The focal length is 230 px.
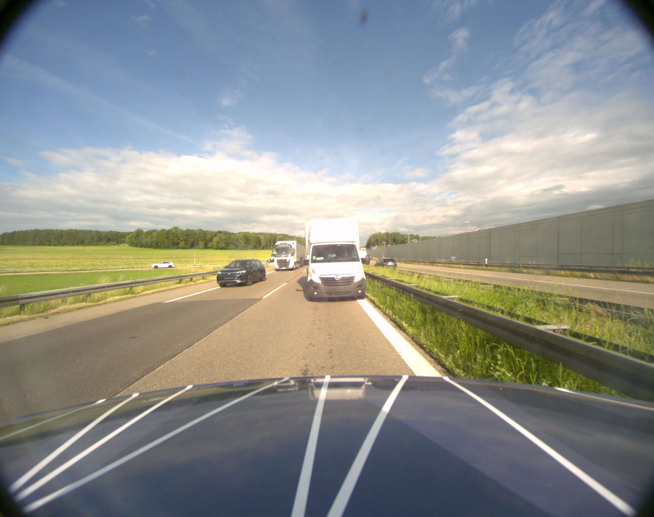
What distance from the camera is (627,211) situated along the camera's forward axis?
18.8 m

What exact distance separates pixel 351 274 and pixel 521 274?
72.6 feet

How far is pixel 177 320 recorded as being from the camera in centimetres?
667

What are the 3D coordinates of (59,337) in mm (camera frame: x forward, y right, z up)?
(5505, -6451, -1833)

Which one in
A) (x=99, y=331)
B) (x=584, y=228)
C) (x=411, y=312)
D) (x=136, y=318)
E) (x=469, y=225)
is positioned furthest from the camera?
(x=469, y=225)

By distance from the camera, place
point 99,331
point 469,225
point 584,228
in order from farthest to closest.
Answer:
point 469,225 > point 584,228 > point 99,331

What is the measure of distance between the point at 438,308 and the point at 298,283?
12.0 meters

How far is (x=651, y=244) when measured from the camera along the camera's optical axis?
17576mm

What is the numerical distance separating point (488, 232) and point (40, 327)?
43663 millimetres

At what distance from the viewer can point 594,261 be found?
21.3 meters

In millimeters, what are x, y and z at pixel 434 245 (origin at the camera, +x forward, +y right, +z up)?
(52597, 24246, 3624)

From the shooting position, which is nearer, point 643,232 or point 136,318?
point 136,318

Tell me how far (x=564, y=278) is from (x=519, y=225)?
49.7 ft

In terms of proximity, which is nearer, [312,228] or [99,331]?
[99,331]

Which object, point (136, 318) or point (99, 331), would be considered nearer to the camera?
point (99, 331)

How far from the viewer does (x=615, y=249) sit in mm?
19759

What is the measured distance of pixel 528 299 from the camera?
4750 millimetres

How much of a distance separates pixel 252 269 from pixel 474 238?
38028mm

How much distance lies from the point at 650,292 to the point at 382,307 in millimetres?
13249

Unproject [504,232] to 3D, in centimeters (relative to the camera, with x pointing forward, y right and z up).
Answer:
(3187, 2449, 393)

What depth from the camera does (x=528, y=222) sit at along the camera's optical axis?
28.0 m

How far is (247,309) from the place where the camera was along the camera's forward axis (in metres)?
7.80

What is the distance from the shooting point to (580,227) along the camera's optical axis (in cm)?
2234
